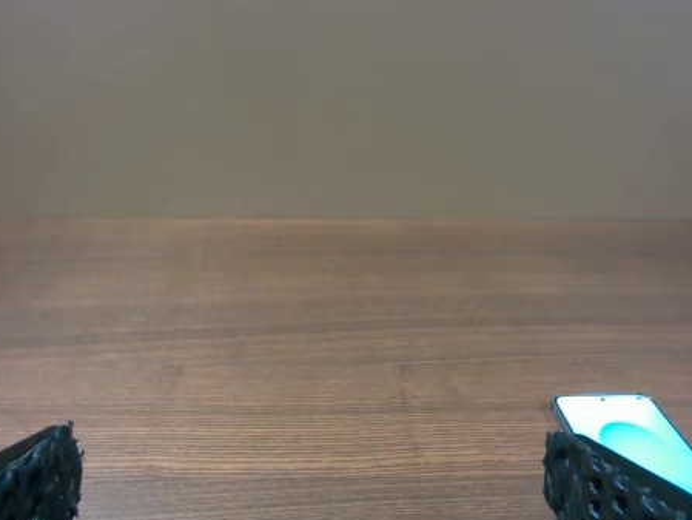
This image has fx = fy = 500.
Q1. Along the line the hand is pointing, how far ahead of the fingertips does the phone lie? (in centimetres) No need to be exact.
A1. 18 centimetres

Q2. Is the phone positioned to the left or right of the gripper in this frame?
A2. right

